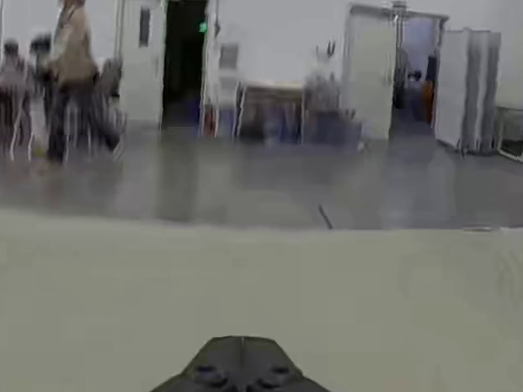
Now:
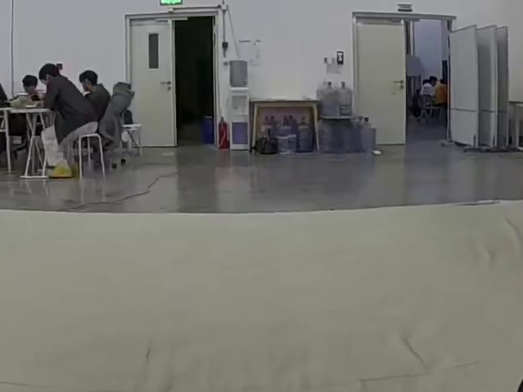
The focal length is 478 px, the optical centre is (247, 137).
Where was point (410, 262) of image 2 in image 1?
[427, 298]
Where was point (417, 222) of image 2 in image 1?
[426, 250]
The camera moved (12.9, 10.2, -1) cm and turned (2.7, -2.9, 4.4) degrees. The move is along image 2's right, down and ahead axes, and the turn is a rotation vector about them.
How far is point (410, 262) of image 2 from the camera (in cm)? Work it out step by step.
In image 1: (427, 298)
Lens distortion: too large to triangulate
Depth by eye ≈ 91.7 cm
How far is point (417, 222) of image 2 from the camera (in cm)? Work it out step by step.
In image 1: (426, 250)
Lens distortion: too large to triangulate
Depth by eye ≈ 120.1 cm
